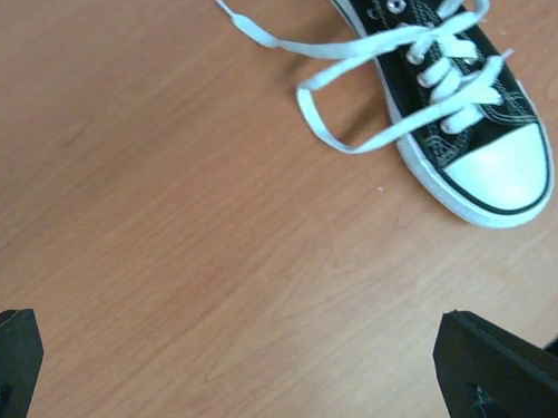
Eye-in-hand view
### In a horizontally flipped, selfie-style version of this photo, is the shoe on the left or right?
Left.

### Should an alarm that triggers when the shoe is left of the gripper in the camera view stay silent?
Yes.

